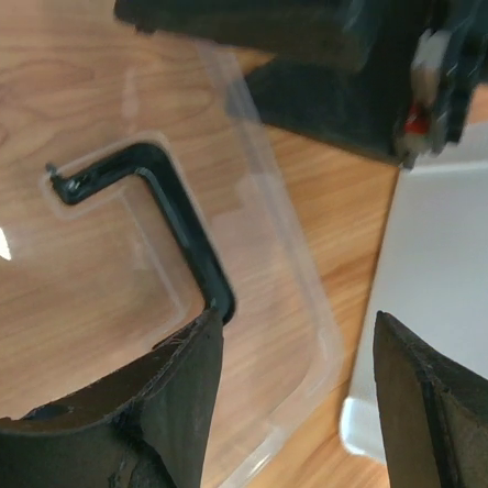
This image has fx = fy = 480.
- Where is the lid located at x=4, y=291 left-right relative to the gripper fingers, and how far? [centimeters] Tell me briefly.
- I'd say 9.9 centimetres left.
